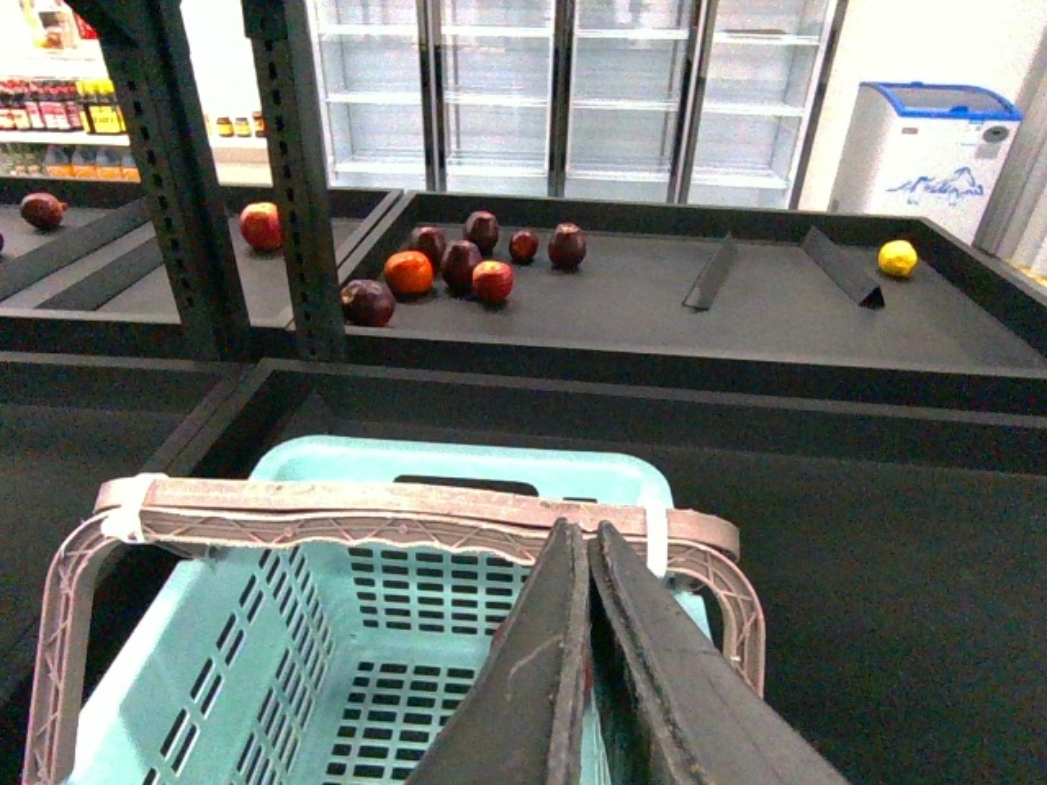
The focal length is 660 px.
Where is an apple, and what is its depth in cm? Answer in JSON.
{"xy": [493, 277], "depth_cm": 117.2}
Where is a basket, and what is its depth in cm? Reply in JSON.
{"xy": [318, 661], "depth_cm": 50.3}
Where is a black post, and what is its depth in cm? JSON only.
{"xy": [278, 23], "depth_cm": 62.8}
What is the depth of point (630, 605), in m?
0.078
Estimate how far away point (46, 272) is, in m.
1.374
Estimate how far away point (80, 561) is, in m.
0.266
